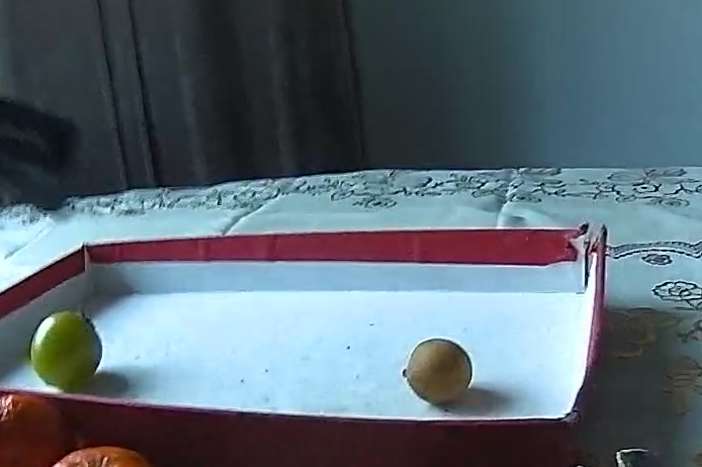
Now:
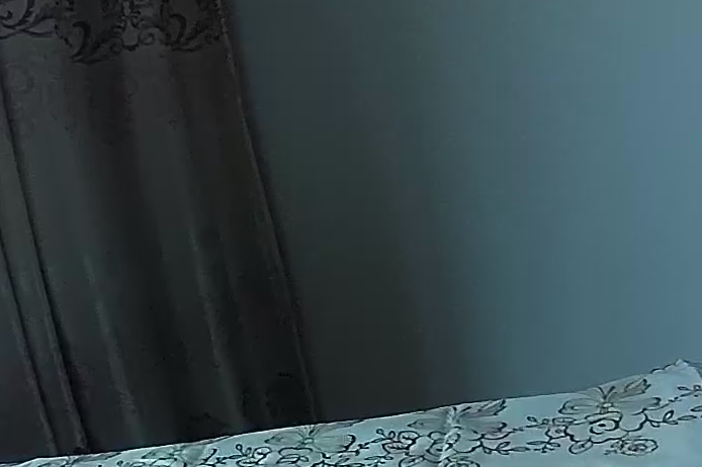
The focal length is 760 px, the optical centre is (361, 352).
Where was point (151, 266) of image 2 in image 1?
[230, 53]
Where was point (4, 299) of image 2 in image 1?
[97, 65]
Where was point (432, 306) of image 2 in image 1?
[488, 118]
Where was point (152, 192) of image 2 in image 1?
out of view
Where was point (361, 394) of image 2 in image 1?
hidden
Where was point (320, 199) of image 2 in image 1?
[393, 11]
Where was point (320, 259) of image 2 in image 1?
[387, 65]
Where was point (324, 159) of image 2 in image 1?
out of view
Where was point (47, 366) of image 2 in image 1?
[130, 129]
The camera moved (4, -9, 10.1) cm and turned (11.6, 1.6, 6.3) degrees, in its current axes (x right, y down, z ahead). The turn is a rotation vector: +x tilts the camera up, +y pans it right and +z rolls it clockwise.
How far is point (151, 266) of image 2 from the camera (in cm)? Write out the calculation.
Match in image 1: (230, 53)
Lens distortion: too large to triangulate
Depth by eye ≈ 120.9 cm
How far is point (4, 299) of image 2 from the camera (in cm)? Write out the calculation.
Match in image 1: (97, 65)
Lens distortion: too large to triangulate
Depth by eye ≈ 93.6 cm
